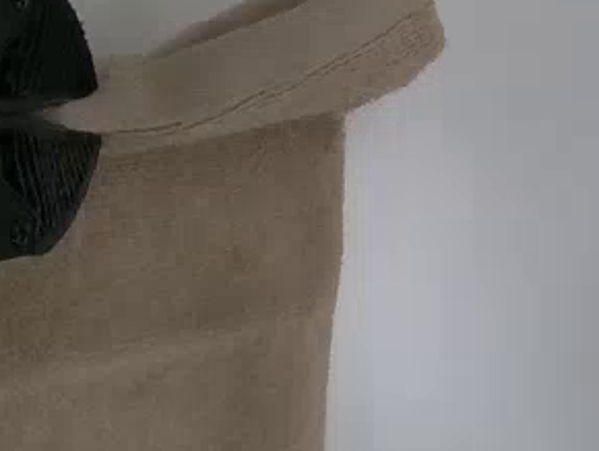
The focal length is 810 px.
<question>Tell me the depth offset from pixel (273, 133) to pixel (585, 301).</question>
<answer>146 mm</answer>
<question>Need depth of pixel (387, 325) from the camera.</question>
<answer>389 mm</answer>
<question>Estimate depth: pixel (230, 154).</question>
<answer>308 mm</answer>
